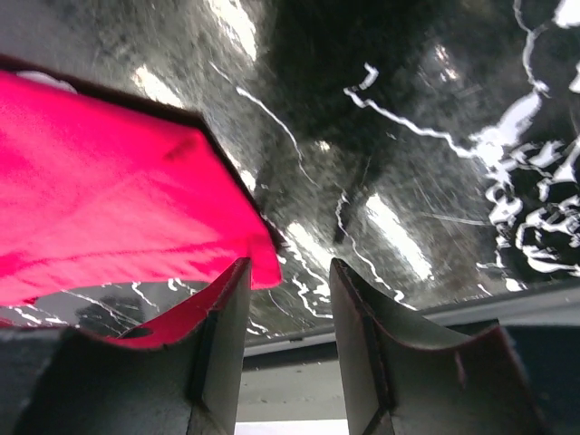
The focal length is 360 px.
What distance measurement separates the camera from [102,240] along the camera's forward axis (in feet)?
0.56

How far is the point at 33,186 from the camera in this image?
0.14 meters

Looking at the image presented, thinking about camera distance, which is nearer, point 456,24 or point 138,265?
point 456,24

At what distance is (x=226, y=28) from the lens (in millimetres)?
92

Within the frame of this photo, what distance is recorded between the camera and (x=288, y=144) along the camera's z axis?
117 millimetres

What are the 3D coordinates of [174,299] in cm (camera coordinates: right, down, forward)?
(-7.1, 4.6, 21.0)

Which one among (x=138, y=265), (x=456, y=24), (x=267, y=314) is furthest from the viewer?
(x=267, y=314)

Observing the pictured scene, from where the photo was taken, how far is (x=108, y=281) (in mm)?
194

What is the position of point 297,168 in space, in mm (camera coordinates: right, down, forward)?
(1, -18, 123)

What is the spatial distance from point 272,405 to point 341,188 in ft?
0.92

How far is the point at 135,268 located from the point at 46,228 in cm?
4.4

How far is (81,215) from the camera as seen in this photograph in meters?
0.16

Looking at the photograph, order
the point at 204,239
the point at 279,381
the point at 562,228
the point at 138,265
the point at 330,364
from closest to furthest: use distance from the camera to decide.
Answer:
the point at 562,228, the point at 204,239, the point at 138,265, the point at 330,364, the point at 279,381

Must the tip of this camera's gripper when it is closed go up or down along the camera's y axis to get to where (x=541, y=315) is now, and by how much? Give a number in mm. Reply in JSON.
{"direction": "down", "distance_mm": 29}

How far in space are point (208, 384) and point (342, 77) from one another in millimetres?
84

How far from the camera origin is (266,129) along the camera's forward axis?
113 millimetres

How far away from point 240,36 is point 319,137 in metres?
0.04

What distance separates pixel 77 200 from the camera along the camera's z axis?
14.5 centimetres

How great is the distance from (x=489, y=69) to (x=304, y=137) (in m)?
0.05

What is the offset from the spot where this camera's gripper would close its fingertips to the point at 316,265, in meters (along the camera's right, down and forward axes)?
(0.012, 0.001, 0.015)

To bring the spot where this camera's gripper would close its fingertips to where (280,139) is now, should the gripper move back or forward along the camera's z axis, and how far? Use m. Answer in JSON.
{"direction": "back", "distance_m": 0.034}

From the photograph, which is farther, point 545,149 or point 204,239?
point 204,239

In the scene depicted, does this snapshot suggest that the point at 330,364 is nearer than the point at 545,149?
No

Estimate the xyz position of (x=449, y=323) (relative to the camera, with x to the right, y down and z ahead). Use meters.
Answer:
(0.088, 0.057, 0.198)

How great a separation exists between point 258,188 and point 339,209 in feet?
0.10

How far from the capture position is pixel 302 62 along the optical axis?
0.315 feet

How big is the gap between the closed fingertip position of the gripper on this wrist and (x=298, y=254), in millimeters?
12
